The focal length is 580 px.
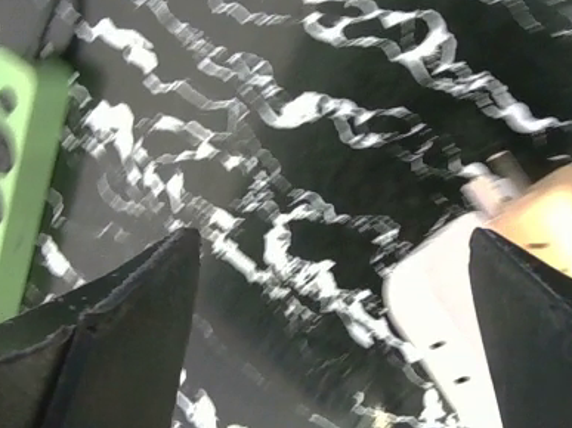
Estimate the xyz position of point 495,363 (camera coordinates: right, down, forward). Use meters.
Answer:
(0.046, 0.033, 0.125)

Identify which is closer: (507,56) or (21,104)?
(507,56)

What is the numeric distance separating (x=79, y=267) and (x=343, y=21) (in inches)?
10.64

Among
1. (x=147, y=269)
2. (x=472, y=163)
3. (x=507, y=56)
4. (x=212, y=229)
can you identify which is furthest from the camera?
(x=212, y=229)

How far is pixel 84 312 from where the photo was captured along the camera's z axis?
9.6cm

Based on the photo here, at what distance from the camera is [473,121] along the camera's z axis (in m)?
0.264

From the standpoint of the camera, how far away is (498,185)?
263mm

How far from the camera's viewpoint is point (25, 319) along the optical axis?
9.5 cm

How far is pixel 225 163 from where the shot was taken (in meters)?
0.345

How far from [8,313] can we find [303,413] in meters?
0.259

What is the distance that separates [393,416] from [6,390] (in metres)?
0.290

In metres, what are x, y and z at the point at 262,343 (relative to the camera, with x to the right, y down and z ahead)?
(-0.014, 0.078, 0.364)

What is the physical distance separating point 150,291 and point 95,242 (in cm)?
32.5

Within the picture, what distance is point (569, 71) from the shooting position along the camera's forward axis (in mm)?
236

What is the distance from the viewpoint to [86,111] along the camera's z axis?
1.296ft

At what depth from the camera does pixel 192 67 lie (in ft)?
1.118

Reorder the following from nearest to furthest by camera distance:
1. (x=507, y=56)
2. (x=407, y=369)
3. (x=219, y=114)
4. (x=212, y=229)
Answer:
(x=507, y=56), (x=407, y=369), (x=219, y=114), (x=212, y=229)

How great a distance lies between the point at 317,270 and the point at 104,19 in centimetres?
20.7

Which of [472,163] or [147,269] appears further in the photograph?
[472,163]

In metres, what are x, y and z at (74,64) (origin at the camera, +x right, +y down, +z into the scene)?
(-0.140, -0.100, 0.390)

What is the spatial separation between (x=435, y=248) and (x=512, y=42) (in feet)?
0.393

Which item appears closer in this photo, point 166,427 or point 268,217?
point 166,427

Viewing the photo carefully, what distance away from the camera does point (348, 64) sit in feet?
0.949
